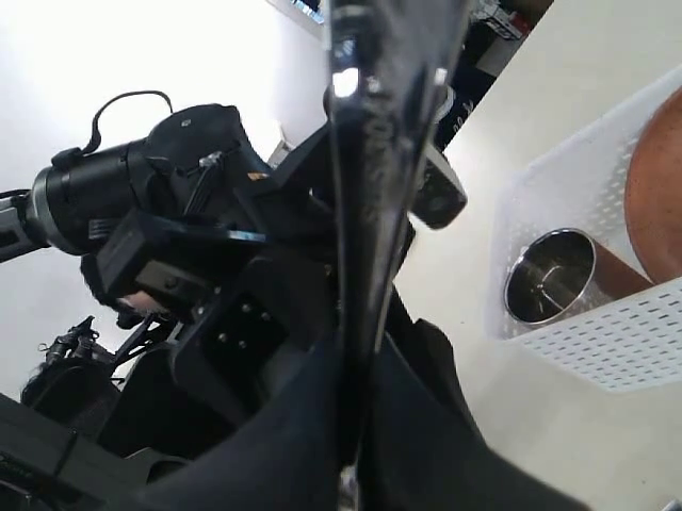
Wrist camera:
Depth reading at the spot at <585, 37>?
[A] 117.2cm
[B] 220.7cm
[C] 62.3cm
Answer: C
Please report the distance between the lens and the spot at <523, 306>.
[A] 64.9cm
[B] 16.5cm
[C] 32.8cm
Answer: C
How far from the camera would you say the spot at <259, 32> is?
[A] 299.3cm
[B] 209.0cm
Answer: A
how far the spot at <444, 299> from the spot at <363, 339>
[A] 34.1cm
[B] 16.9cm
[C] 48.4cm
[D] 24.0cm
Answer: C
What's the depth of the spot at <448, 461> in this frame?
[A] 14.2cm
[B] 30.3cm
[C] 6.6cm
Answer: C
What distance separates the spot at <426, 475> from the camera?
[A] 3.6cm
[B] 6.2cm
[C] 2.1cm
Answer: B
